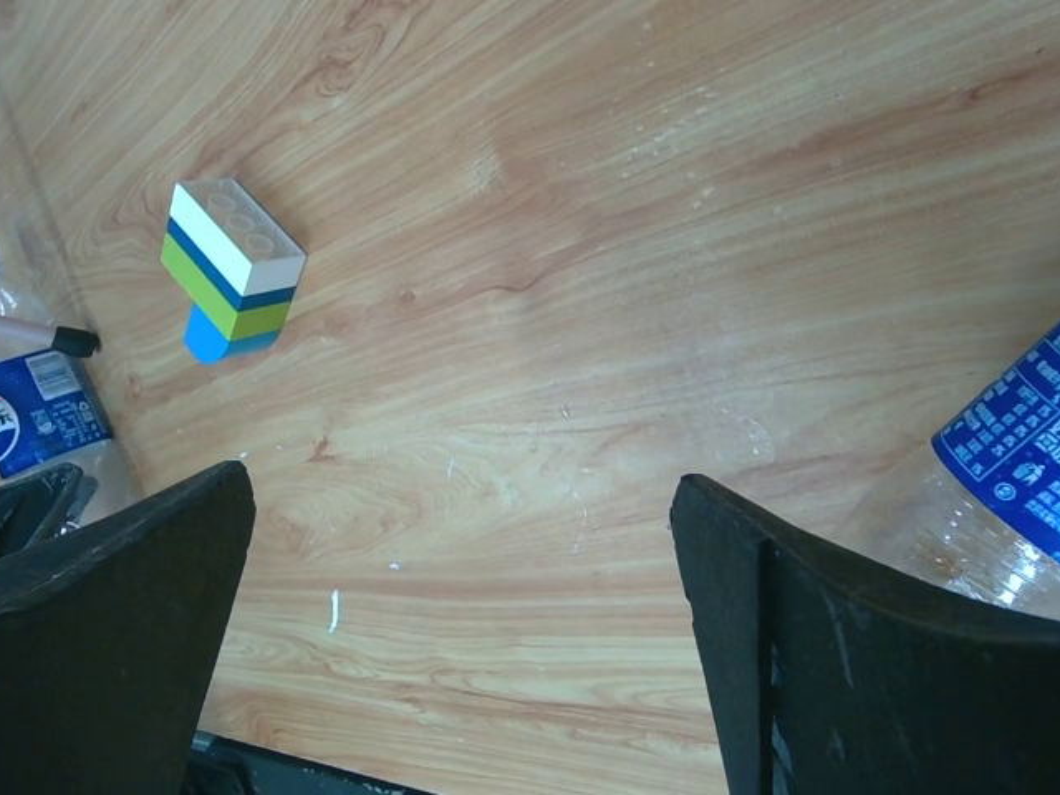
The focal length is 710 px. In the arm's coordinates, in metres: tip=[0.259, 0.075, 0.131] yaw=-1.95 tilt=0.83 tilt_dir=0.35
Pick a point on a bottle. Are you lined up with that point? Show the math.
Bottle: pixel (1034, 514)
Going straight down, the gripper lands at: (681, 363)
Gap right in the picture: about 0.099 m
Gap up in the picture: about -0.007 m
Picture right, in the arm's axes = (cos(yaw), sin(yaw)) = (cos(-1.95), sin(-1.95)) = (-0.370, -0.929)
Picture up, in the arm's axes = (-sin(yaw), cos(yaw)) = (0.929, -0.370)
Move = gap right * picture right + gap up * picture up = 0.099 * (-0.370, -0.929) + (-0.007) * (0.929, -0.370) = (-0.043, -0.089) m
Target = tip + move = (0.259, 0.075) + (-0.043, -0.089) = (0.216, -0.014) m
Distance to move = sqrt((-0.043)^2 + (-0.089)^2) = 0.099 m
Lined up (within 0.02 m)? 0.099 >= 0.02, so no
